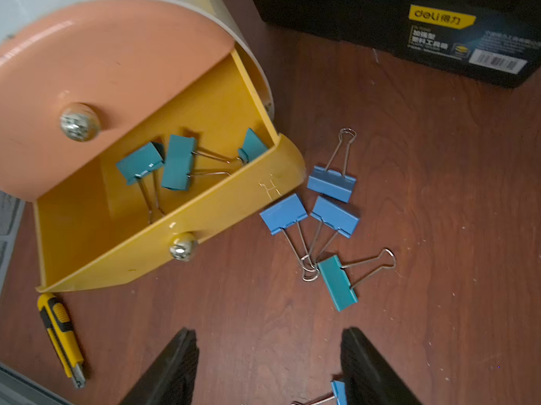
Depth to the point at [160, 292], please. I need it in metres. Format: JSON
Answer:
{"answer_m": 0.372}
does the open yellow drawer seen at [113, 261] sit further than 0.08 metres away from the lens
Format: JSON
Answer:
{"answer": true}
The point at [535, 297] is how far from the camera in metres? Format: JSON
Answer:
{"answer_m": 0.245}
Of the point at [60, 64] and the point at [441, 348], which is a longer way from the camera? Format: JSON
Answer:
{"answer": "point at [441, 348]"}
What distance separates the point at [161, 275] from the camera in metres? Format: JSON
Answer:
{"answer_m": 0.376}
